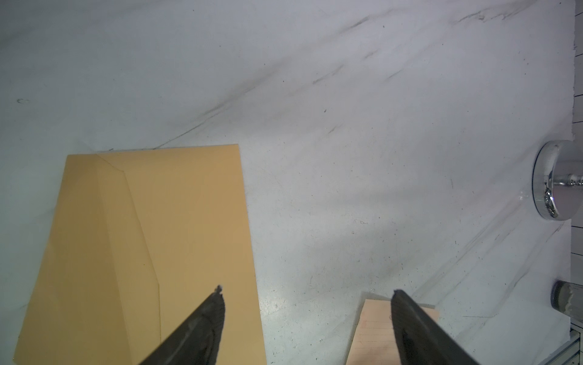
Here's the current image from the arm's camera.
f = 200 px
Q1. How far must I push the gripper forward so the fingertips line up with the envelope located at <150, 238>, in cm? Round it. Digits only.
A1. 7

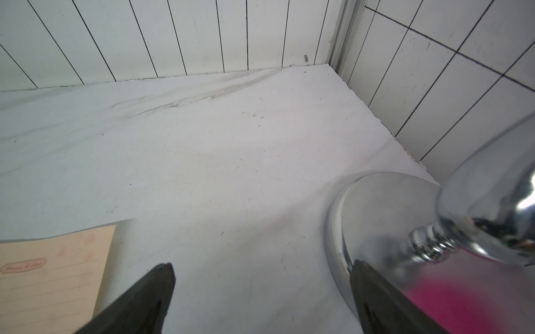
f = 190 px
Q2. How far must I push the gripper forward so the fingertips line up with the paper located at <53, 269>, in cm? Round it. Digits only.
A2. 4

